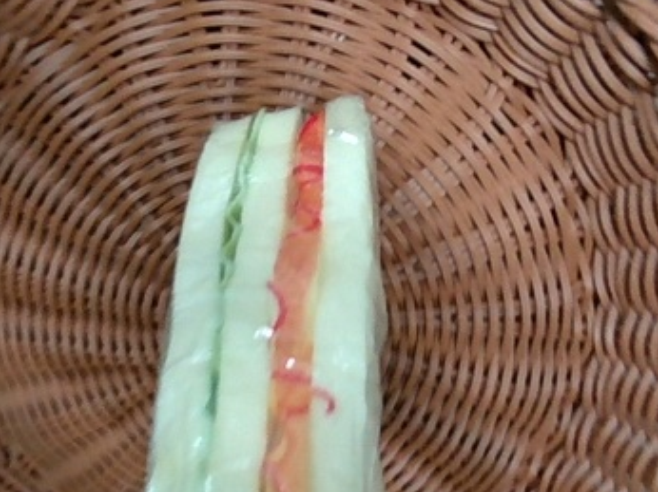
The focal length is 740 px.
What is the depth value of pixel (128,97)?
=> Looks like 23.7 cm.
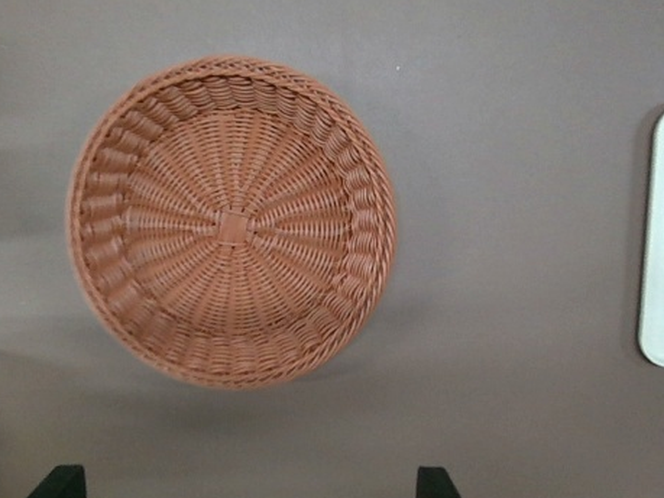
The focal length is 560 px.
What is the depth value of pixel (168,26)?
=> Looks like 52.8 cm.
